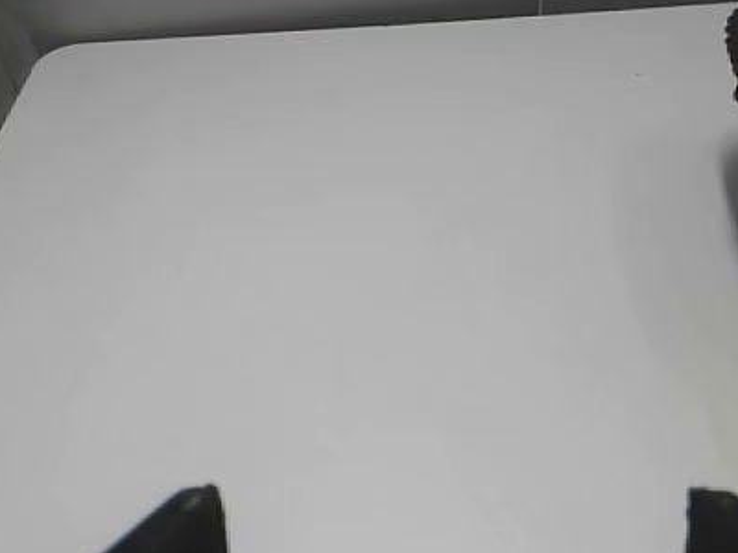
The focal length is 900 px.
> Is pixel (187,39) further back in the scene than pixel (98,511)? True or false?
True
> Work out how far pixel (713,126) is from pixel (547,447).
Looks like 272 mm.
> Give the depth of pixel (316,518) relative to the camera.
Estimated at 411 mm.
> From the camera's point of view, is pixel (93,447) more than 960 mm away? True or false?
False
> How much farther off is pixel (561,118) than pixel (547,447)?
Around 187 mm, I think.
> For the log: distance between pixel (93,447) and pixel (561,118)?
That's roughly 357 mm.
> Need depth of pixel (713,126) from the camera.
About 573 mm from the camera.
